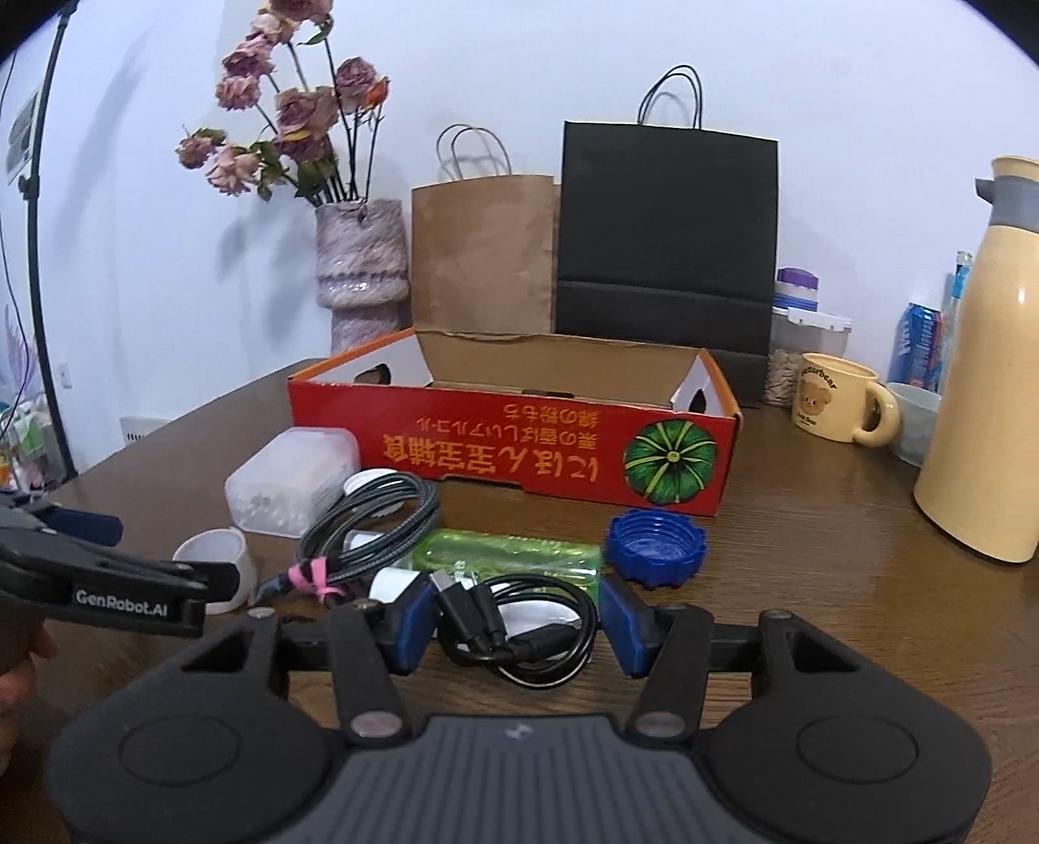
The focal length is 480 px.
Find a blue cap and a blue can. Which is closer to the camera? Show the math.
Blue cap: pixel (654, 549), depth ≈ 24.7 cm
Blue can: pixel (917, 341), depth ≈ 49.5 cm
Depths: 24.7 < 49.5
Closer to the camera: blue cap
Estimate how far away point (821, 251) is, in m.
0.535
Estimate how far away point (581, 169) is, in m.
0.481
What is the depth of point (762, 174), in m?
0.424
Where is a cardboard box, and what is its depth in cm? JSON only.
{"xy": [546, 414], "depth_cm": 30.6}
